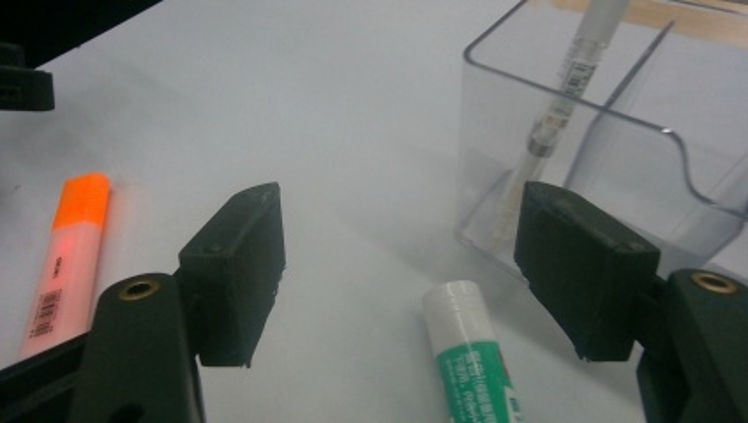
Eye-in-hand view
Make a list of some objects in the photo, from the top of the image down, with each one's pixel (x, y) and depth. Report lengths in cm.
clear plastic syringe: [602, 18]; 12.3 cm
clear plastic container: [657, 138]; 9.1 cm
orange highlighter: [62, 304]; 18.4 cm
green white glue stick: [478, 388]; 13.2 cm

